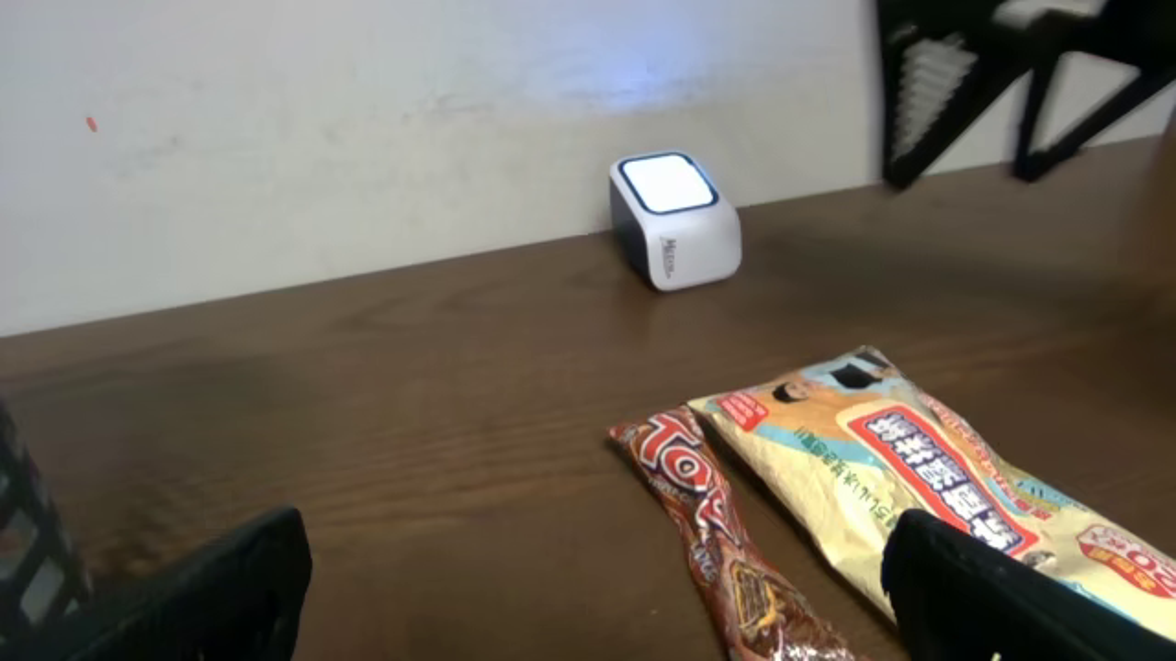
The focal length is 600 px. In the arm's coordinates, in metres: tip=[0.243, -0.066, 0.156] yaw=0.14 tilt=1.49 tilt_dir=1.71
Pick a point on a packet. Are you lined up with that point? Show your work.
Packet: at (864, 452)
Going straight down, the gripper lands: below the image
Gap right in the image ≈ 0.124 m
Gap up in the image ≈ 0.148 m
Image right, in the arm's axes = (cos(yaw), sin(yaw)) = (cos(0.14), sin(0.14)) = (0.990, 0.140)
Image up, in the arm's axes = (-sin(yaw), cos(yaw)) = (-0.140, 0.990)
Move = gap right × image right + gap up × image up = 0.124 × (0.990, 0.140) + 0.148 × (-0.140, 0.990) = (0.102, 0.164) m
Target = tip + move = (0.243, -0.066) + (0.102, 0.164) = (0.345, 0.098) m
Distance to move = √(0.102² + 0.164²) = 0.193 m
Lined up (within 0.02 m)? 0.193 ≥ 0.02, so no
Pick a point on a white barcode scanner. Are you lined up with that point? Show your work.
White barcode scanner: at (675, 221)
Going straight down, the gripper lands: below the image
Gap right in the image ≈ 0.063 m
Gap up in the image ≈ 0.407 m
Image right, in the arm's axes = (cos(yaw), sin(yaw)) = (cos(0.14), sin(0.14)) = (0.990, 0.140)
Image up, in the arm's axes = (-sin(yaw), cos(yaw)) = (-0.140, 0.990)
Move = gap right × image right + gap up × image up = 0.063 × (0.990, 0.140) + 0.407 × (-0.140, 0.990) = (0.005, 0.412) m
Target = tip + move = (0.243, -0.066) + (0.005, 0.412) = (0.248, 0.346) m
Distance to move = √(0.005² + 0.412²) = 0.412 m
Lined up (within 0.02 m)? 0.412 ≥ 0.02, so no
